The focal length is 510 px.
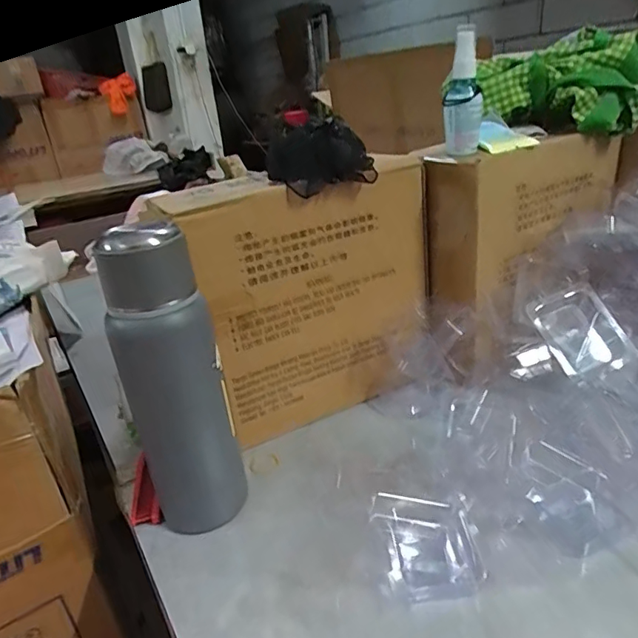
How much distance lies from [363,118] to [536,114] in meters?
0.74

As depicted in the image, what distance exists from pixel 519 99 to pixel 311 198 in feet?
1.07

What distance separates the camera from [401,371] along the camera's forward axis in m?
0.63

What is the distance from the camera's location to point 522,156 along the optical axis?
55.7cm

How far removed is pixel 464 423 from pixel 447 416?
0.02 metres

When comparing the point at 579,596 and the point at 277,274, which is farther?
the point at 277,274

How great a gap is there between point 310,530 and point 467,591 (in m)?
0.14

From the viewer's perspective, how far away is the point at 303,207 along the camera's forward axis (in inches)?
20.02

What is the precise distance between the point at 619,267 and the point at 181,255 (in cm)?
51.6

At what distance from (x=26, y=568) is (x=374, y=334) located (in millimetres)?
438

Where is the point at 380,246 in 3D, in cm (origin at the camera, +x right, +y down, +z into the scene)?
(6.9, -8.0, 56.8)

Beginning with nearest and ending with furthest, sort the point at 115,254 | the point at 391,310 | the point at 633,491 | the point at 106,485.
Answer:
the point at 115,254 < the point at 633,491 < the point at 391,310 < the point at 106,485

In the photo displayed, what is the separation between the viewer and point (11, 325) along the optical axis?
0.62m

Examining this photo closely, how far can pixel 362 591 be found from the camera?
1.288 feet

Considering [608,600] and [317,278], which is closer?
[608,600]

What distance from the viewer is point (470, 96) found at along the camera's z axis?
1.743 feet

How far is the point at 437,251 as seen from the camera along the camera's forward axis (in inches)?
23.93

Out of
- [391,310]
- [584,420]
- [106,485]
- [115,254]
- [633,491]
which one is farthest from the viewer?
[106,485]

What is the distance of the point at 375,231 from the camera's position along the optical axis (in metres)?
0.56

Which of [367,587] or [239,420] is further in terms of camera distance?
[239,420]

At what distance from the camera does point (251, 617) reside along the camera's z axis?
0.39 m

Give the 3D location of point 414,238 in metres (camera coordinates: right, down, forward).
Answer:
(0.108, -0.092, 0.581)

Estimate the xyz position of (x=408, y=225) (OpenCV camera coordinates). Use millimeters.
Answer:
(100, -105, 571)
